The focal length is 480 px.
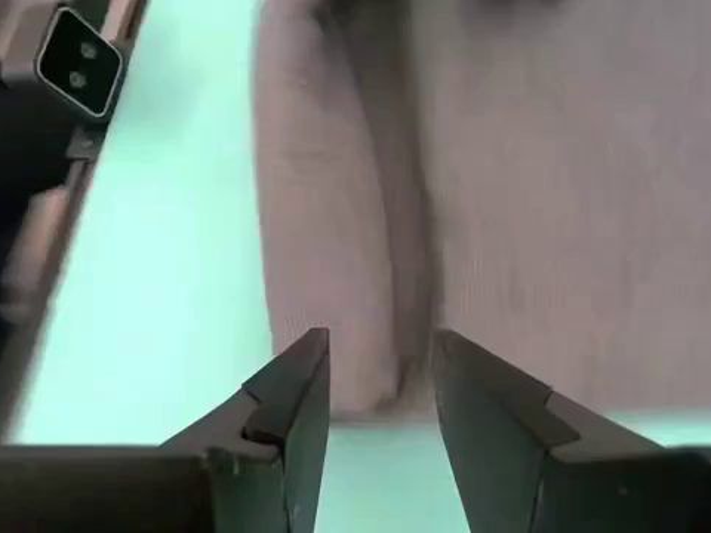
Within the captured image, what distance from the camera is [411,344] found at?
210 millimetres

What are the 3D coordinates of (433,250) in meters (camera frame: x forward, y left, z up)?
(0.218, -0.035, 0.007)

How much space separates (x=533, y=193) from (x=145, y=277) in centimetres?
20.0

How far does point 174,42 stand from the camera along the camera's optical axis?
0.302 meters

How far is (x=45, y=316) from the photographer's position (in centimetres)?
26.4

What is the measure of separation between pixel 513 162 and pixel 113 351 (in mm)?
222

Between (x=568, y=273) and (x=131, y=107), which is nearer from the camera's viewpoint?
(x=568, y=273)

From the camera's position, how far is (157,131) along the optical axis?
0.282 m

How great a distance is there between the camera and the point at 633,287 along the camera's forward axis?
19.5cm

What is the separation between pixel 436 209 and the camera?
0.731ft

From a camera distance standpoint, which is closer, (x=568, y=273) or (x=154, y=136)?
(x=568, y=273)

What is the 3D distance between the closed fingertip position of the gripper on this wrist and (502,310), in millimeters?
110

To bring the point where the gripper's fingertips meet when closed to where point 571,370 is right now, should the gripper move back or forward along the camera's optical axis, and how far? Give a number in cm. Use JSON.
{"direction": "forward", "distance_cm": 8.2}

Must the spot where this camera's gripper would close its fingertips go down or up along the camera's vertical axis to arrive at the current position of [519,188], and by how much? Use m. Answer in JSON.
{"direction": "up", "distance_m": 0.053}

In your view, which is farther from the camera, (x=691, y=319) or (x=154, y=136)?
(x=154, y=136)

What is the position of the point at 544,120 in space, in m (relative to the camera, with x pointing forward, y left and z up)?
(0.223, -0.086, 0.067)

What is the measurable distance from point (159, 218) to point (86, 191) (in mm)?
59

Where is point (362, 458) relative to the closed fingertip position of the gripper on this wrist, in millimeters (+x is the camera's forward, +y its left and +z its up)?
(94, 2, -62)

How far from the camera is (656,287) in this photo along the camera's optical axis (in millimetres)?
193

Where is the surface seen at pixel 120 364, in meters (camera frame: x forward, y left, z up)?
(0.245, 0.123, -0.052)

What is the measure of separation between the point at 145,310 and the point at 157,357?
0.089 ft

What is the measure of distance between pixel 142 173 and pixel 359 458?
0.654 ft

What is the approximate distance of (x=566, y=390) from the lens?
19.0cm

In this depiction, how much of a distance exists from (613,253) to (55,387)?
11.07 inches

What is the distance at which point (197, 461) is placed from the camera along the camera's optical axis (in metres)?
0.034
